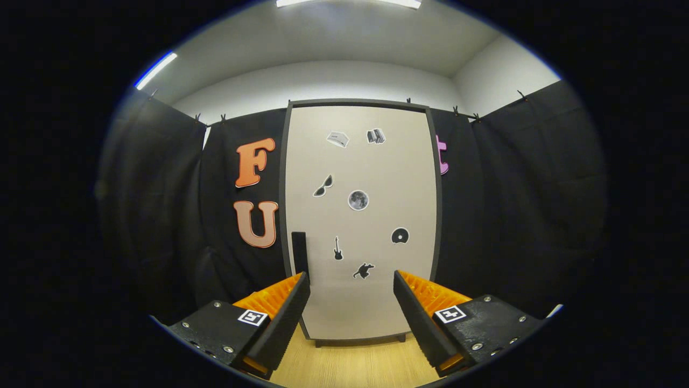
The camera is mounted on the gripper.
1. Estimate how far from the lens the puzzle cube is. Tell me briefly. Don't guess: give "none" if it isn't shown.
none
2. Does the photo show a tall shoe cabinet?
Yes.
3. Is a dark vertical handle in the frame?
Yes.
